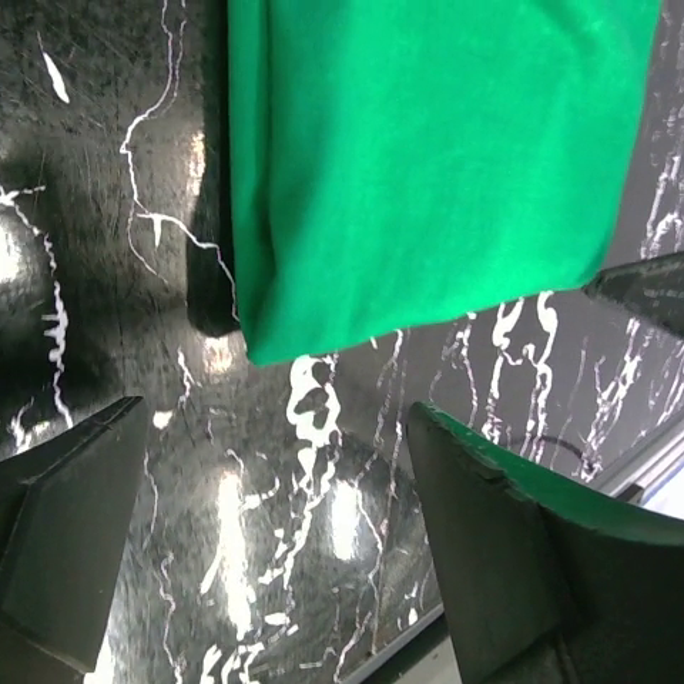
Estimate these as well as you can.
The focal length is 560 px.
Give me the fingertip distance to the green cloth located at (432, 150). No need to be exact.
0.10 metres
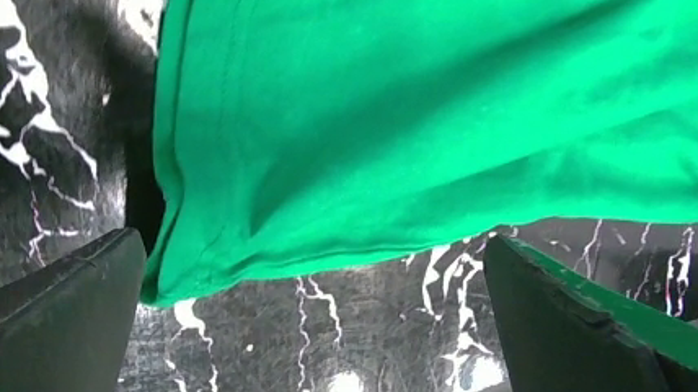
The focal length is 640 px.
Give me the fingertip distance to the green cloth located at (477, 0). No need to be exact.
0.13 metres
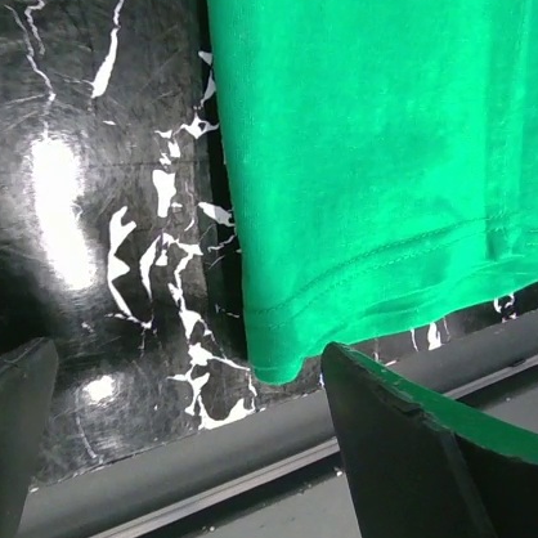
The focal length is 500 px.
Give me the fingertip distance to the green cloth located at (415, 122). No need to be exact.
0.12 metres
